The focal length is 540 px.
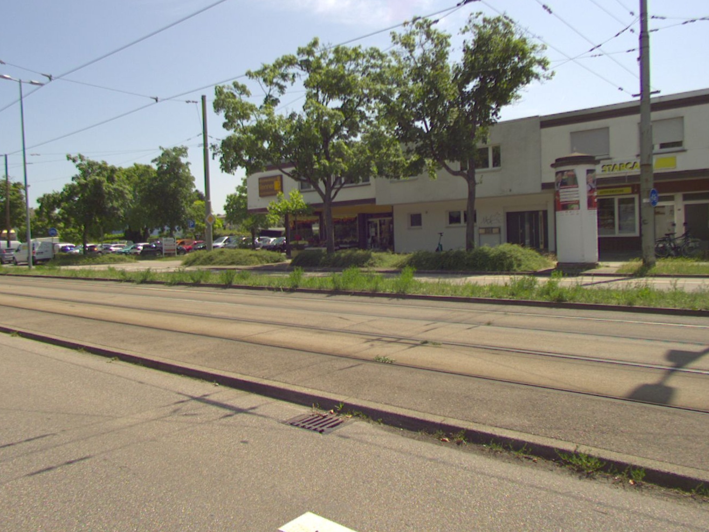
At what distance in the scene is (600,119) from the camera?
25927mm

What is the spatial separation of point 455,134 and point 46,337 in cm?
1714

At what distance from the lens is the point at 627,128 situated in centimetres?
2533

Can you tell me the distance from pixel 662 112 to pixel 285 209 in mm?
20626

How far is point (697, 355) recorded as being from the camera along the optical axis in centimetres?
654

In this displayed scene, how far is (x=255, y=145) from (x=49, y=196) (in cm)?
2921

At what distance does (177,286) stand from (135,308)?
17.1ft

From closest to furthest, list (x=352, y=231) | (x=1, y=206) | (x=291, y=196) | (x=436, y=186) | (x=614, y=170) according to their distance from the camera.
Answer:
1. (x=614, y=170)
2. (x=436, y=186)
3. (x=291, y=196)
4. (x=352, y=231)
5. (x=1, y=206)

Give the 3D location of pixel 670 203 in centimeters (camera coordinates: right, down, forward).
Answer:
(1515, -295, 2705)

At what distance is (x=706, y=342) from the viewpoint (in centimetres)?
724

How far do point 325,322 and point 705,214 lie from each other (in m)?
23.9

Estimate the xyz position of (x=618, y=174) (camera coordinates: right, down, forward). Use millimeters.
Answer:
(12127, -4155, 25690)

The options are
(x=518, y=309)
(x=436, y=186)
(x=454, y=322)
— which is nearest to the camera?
(x=454, y=322)

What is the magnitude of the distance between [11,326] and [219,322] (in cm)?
415

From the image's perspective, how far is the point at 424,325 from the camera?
29.1ft

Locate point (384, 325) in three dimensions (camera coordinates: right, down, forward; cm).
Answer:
(48, 95, 901)

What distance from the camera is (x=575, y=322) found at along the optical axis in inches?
355

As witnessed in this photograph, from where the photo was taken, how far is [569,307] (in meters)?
10.4

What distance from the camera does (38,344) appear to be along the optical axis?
341 inches

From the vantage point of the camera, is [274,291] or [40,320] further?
[274,291]

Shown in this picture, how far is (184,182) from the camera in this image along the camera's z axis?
46.0 m

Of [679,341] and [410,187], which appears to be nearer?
[679,341]

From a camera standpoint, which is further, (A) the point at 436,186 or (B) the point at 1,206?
(B) the point at 1,206
